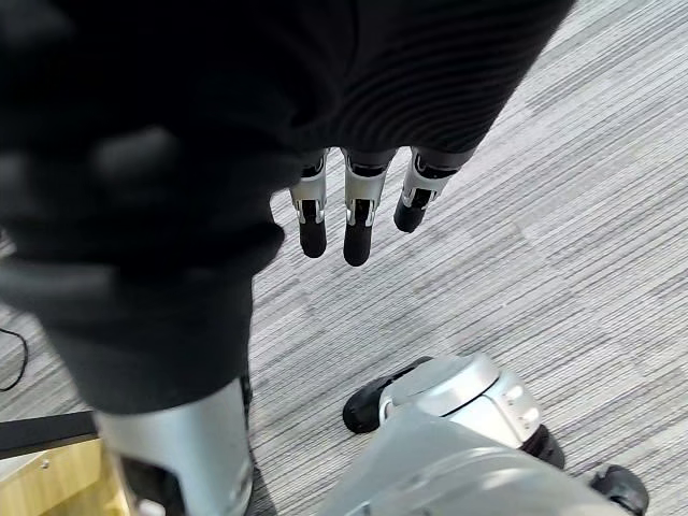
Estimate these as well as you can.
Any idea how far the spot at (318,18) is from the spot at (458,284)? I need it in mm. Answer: It comes to 528 mm.
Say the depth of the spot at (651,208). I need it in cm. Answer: Close to 47.8 cm.
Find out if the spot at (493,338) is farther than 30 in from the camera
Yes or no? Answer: No.
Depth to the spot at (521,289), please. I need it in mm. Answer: It's 500 mm away.
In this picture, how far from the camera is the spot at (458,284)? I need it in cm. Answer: 52.6 cm, roughly.
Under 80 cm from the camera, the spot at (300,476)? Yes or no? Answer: Yes.
